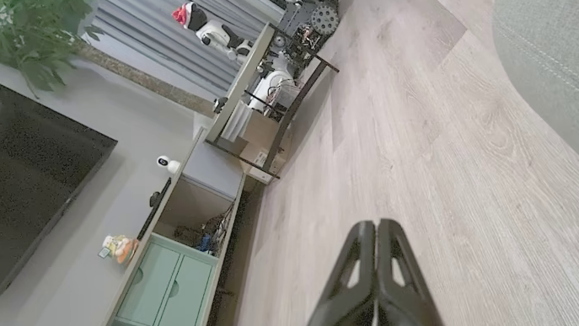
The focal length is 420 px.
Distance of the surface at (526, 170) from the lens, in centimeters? 71.4cm.
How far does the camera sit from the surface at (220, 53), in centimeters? 375.0cm.
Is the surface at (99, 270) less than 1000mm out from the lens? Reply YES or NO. NO.
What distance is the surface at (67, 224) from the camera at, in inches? 88.5in.
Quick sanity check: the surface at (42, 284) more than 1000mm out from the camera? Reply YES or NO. YES.
